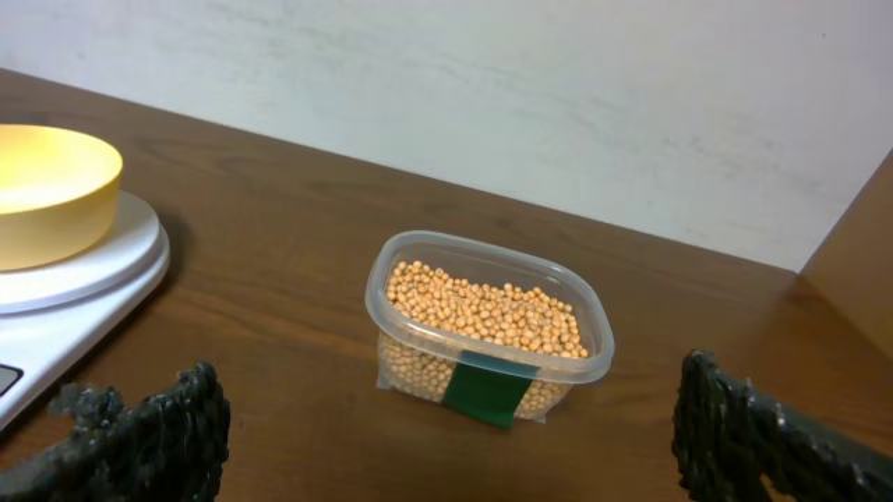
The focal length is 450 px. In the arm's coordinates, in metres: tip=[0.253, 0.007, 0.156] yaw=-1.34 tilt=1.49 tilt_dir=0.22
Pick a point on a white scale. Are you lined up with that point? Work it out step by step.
White scale: pixel (66, 299)
Going straight down, the gripper lands: below the image
Error right in the image ~ -0.198 m
Error up in the image ~ 0.145 m
Image right, in the arm's axes = (cos(yaw), sin(yaw)) = (cos(-1.34), sin(-1.34)) = (0.229, -0.973)
Image up, in the arm's axes = (-sin(yaw), cos(yaw)) = (0.973, 0.229)
Move = error right * image right + error up * image up = -0.198 * (0.229, -0.973) + 0.145 * (0.973, 0.229) = (0.096, 0.226) m
New position = tip + move = (0.253, 0.007) + (0.096, 0.226) = (0.349, 0.233) m
Length of the move = sqrt(0.096**2 + 0.226**2) = 0.246 m
Lined up (within 0.02 m)? 0.246 >= 0.02, so no
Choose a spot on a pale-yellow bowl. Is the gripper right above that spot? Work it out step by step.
Pale-yellow bowl: pixel (60, 165)
Going straight down, the gripper lands: below the image
Error right in the image ~ -0.255 m
Error up in the image ~ 0.230 m
Image right, in the arm's axes = (cos(yaw), sin(yaw)) = (cos(-1.34), sin(-1.34)) = (0.229, -0.973)
Image up, in the arm's axes = (-sin(yaw), cos(yaw)) = (0.973, 0.229)
Move = error right * image right + error up * image up = -0.255 * (0.229, -0.973) + 0.230 * (0.973, 0.229) = (0.165, 0.301) m
New position = tip + move = (0.253, 0.007) + (0.165, 0.301) = (0.418, 0.308) m
Length of the move = sqrt(0.165**2 + 0.301**2) = 0.343 m
Lined up (within 0.02 m)? 0.343 >= 0.02, so no
